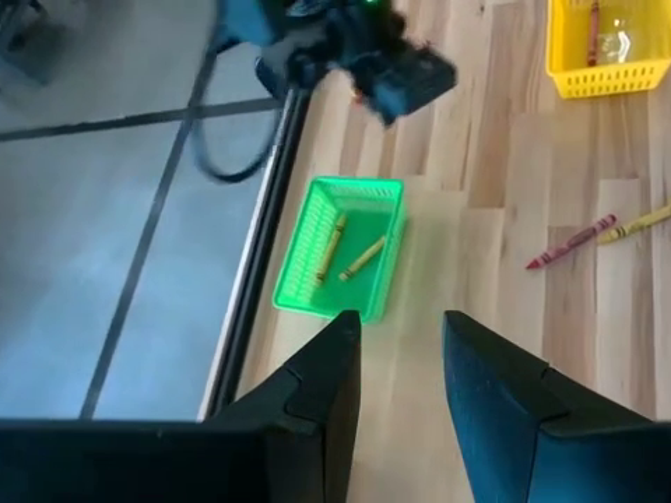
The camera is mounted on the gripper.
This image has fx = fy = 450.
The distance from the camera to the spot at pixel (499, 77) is 51.9 cm.
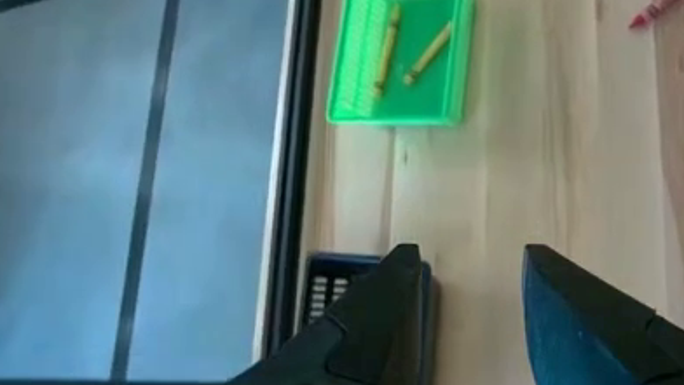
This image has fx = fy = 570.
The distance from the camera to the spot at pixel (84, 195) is 222.6 cm.
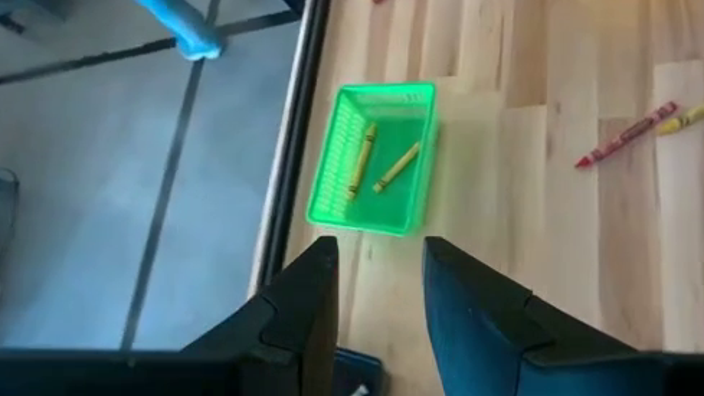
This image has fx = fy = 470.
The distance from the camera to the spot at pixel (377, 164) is 51.4 cm.
